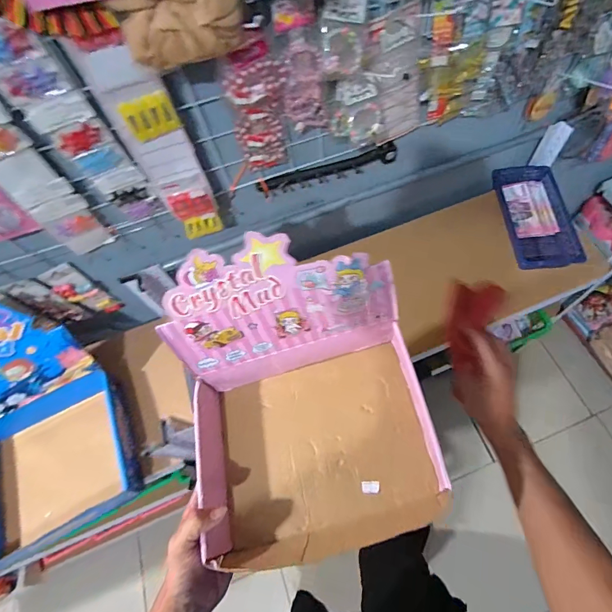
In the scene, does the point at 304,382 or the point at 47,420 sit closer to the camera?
the point at 304,382

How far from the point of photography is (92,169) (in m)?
0.52

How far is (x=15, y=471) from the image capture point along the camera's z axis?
0.72 m

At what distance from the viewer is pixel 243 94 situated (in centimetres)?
44.2

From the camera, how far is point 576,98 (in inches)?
27.37

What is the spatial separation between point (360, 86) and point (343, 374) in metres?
0.41

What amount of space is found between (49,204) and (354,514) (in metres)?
0.55

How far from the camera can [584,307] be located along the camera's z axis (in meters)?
1.26

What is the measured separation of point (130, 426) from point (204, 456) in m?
0.30

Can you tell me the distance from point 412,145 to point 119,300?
0.64 m

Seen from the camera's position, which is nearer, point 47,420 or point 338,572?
point 47,420

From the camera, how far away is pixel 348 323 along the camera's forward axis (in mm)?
489

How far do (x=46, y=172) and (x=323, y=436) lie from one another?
0.49 meters

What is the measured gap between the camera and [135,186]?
0.56m

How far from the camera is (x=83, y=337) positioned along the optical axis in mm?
824

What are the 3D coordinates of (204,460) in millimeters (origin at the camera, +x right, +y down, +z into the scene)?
(-120, 185, 486)

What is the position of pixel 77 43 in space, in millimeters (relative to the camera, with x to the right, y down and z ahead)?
(-224, -260, 377)

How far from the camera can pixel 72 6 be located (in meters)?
0.34

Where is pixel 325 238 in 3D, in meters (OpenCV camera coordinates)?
(0.045, -0.149, 0.812)

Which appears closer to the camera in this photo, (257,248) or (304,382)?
(257,248)

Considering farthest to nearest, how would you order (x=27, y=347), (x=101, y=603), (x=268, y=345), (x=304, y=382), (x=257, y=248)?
(x=101, y=603), (x=27, y=347), (x=304, y=382), (x=268, y=345), (x=257, y=248)

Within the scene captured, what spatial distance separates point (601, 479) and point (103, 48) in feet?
5.55

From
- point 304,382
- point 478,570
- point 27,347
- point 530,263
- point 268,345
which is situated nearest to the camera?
point 268,345
